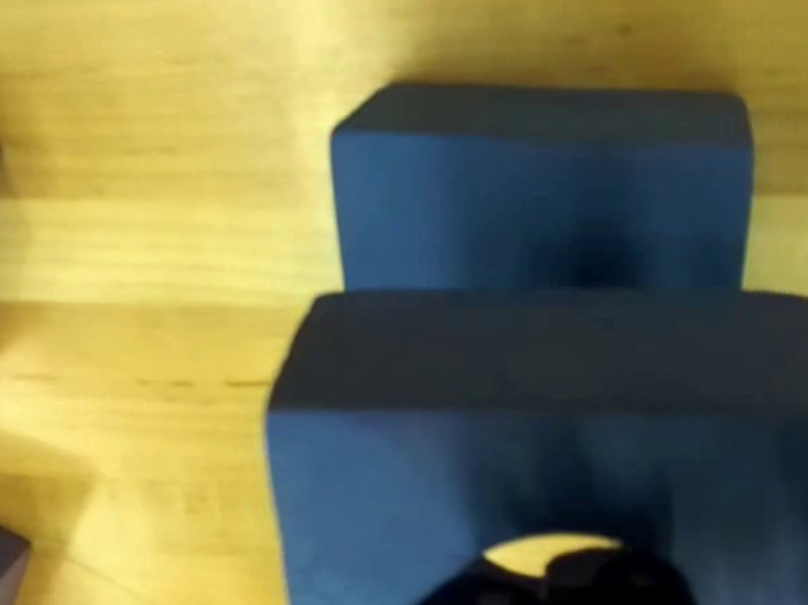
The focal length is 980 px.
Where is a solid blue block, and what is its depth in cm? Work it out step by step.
Position in the image: (511, 186)
Edges: (334, 187), (752, 186)
Apparent span = sqrt((752 - 334)**2 + (187 - 186)**2) = 418 px
Real span ~ 7.4 cm
Distance = focal length * real span / apparent span = 980 * 7.4 / 418 = 17.3 cm
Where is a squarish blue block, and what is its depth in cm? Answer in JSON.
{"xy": [641, 416], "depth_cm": 12.4}
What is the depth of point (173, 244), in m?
0.23
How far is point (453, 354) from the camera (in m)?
0.14
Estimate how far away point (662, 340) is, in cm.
13.9
